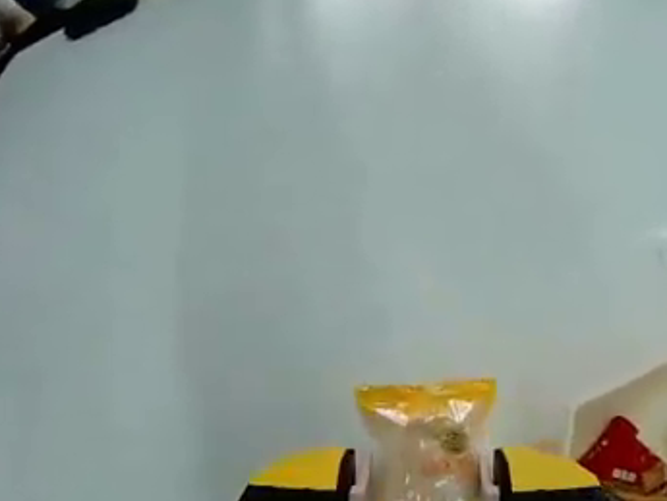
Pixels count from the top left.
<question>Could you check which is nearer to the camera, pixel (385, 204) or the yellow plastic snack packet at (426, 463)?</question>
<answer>The yellow plastic snack packet at (426, 463) is the nearer one.</answer>
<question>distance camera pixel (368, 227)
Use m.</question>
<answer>It's about 0.196 m away.</answer>
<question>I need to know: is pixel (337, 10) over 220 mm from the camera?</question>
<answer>Yes</answer>
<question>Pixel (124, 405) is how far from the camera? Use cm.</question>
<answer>Roughly 16.0 cm.</answer>
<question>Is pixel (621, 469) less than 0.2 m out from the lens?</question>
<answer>Yes</answer>
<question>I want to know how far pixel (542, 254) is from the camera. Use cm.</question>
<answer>Approximately 18.0 cm.</answer>
